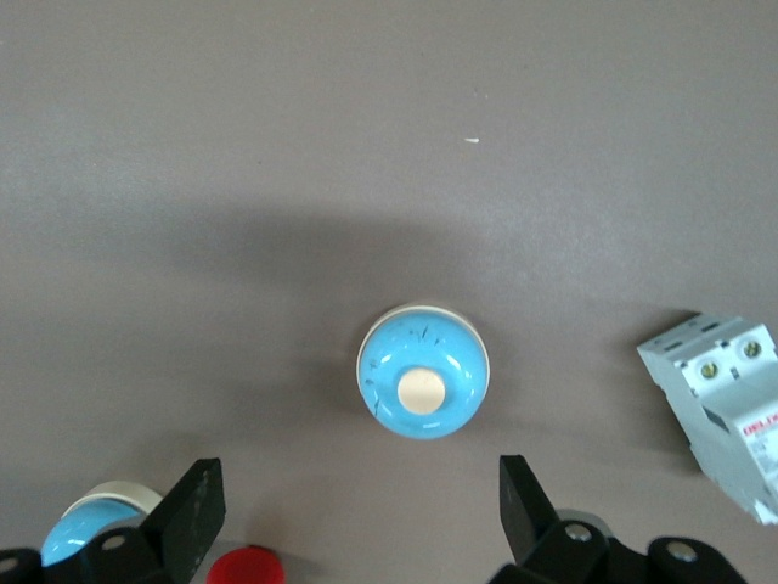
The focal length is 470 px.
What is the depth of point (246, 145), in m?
0.23
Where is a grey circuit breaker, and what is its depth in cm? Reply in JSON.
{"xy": [725, 406], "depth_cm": 17.5}
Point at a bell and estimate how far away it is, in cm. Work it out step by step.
Position in the image: (422, 388)
Edge pixels: (423, 304), (423, 438)
Span in the image = 438 - 304 = 134 px
Real span: about 6.0 cm
Distance = focal length * real span / span in the image = 470 * 6.0 / 134 = 21.0 cm
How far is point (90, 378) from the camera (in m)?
0.25
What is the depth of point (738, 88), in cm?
21.0
